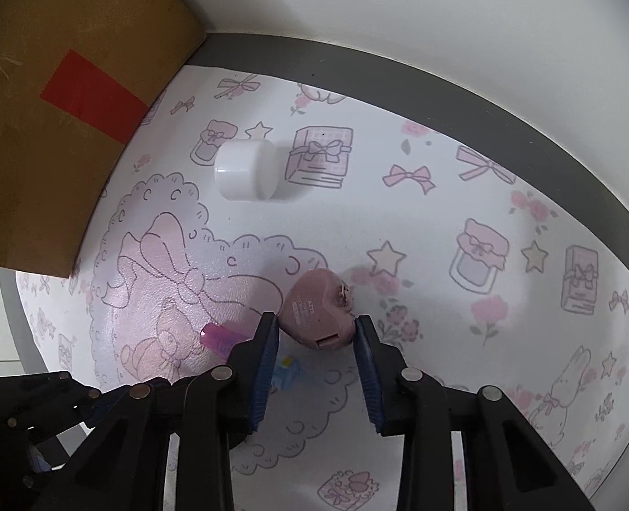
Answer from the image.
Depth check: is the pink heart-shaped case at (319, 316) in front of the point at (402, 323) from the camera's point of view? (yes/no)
Yes.
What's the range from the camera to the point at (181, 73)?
8.1 inches.
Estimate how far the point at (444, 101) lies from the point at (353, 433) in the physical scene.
8.3 inches.
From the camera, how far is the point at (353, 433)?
5.1 inches.
